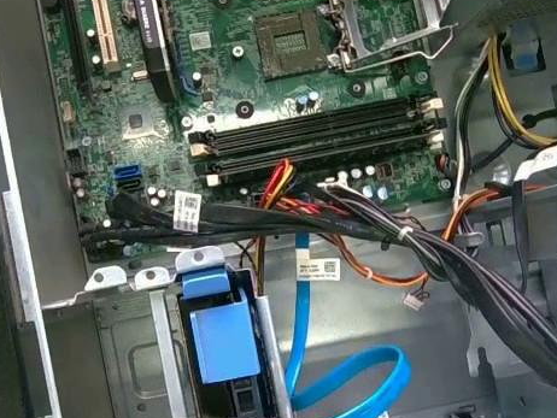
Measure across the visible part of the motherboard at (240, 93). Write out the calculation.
Physical size ~ 24.7 cm
Opposite edges: (56, 96), (434, 91)
Size in pixels = sqrt((434 - 56)**2 + (96 - 91)**2) = 378 px
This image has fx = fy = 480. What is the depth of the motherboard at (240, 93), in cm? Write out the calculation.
Distance from the camera = focal length * physical size / size in pixels = 480 * 24.7 / 378 = 31.4 cm
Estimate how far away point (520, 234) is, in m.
0.238
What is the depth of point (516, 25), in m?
0.293
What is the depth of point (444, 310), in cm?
32.5
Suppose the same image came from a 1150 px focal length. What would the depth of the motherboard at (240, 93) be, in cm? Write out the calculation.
Distance from the camera = focal length * physical size / size in pixels = 1150 * 24.7 / 378 = 75.1 cm
